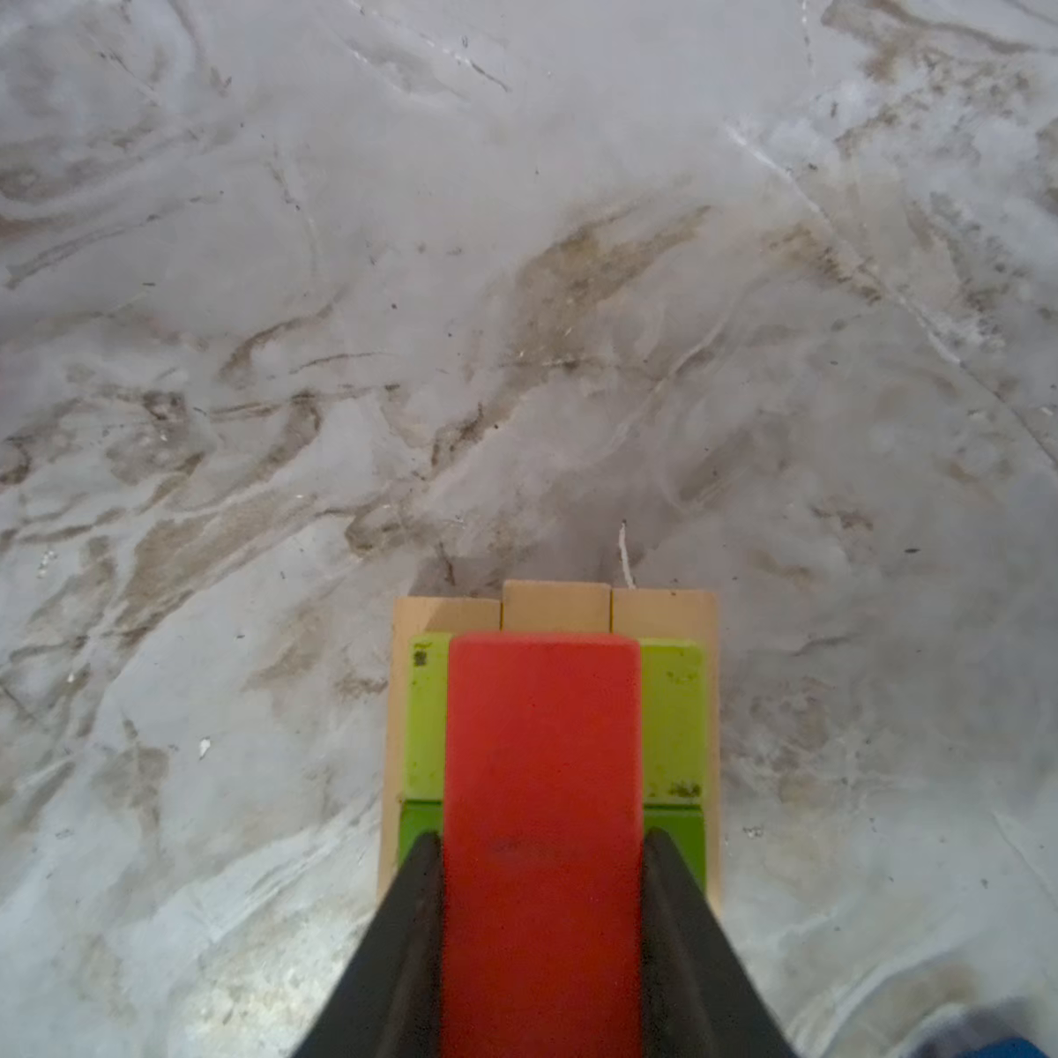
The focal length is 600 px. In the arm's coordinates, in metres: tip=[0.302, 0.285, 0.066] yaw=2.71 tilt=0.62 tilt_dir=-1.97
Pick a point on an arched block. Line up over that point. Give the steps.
Arched block: pixel (540, 751)
Going straight down, the gripper lands at: (535, 863)
Gap right in the picture ≈ 0.001 m
Gap up in the picture ≈ 0.018 m
Picture right, in the arm's axes = (cos(yaw), sin(yaw)) = (cos(2.71), sin(2.71)) = (-0.908, 0.418)
Picture up, in the arm's axes = (-sin(yaw), cos(yaw)) = (-0.418, -0.908)
Move = gap right × picture right + gap up × picture up = 0.001 × (-0.908, 0.418) + 0.018 × (-0.418, -0.908) = (-0.008, -0.016) m
Target = tip + move = (0.302, 0.285) + (-0.008, -0.016) = (0.294, 0.269) m
Length of the move = √((-0.008)² + (-0.016)²) = 0.018 m
Lined up before moving (within 0.02 m)? 0.018 < 0.02, so yes
